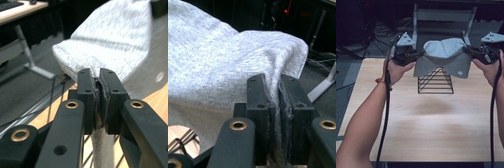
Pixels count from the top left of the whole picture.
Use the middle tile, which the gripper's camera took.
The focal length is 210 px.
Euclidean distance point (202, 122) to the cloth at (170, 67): 5.4 cm
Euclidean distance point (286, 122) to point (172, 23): 15.2 cm
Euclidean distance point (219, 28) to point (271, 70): 10.5 cm
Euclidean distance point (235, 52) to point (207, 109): 5.8 cm
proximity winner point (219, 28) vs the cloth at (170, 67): the cloth at (170, 67)
